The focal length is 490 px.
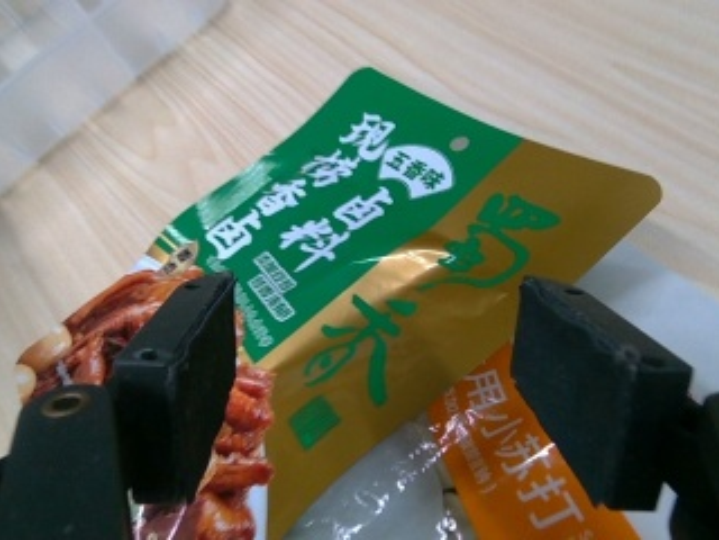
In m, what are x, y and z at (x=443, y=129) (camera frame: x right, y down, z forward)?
(0.036, -0.061, 0.213)

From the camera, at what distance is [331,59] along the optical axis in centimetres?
26.6

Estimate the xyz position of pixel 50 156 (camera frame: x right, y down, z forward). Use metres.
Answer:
(-0.179, -0.066, 0.271)

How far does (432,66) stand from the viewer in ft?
0.829

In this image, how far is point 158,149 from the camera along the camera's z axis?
0.260 metres

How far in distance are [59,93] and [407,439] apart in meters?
0.245

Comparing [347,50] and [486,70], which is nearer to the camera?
[486,70]

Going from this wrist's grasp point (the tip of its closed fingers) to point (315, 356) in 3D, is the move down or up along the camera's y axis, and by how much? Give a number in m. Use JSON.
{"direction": "down", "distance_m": 0.023}

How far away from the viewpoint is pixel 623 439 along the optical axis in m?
0.071

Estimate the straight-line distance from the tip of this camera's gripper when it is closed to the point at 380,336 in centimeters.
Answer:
5.2

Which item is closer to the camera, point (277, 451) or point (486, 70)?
point (277, 451)

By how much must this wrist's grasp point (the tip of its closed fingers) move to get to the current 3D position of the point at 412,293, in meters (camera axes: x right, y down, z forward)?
(0.016, 0.001, 0.055)

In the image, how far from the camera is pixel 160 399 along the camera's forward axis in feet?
0.215

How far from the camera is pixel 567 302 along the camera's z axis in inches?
3.43

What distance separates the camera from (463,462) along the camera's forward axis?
0.152 metres

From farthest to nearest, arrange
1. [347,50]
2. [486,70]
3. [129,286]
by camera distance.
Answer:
[347,50], [486,70], [129,286]

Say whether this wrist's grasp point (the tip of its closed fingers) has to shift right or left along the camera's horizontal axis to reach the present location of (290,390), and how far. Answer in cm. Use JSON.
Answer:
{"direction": "left", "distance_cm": 2.4}

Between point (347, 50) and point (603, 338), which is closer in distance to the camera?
point (603, 338)

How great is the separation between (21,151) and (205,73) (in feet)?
0.360

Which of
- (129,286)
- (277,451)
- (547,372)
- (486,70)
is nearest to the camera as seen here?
(547,372)

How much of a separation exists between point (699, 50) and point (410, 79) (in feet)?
0.429

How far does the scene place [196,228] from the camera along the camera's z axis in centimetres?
22.2

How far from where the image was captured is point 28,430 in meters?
0.057

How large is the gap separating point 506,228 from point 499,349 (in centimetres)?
4.1

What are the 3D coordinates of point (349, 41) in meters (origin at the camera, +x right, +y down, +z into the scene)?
(-0.006, -0.126, 0.269)

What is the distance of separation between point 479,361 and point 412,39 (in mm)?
185

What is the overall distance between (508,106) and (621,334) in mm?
184
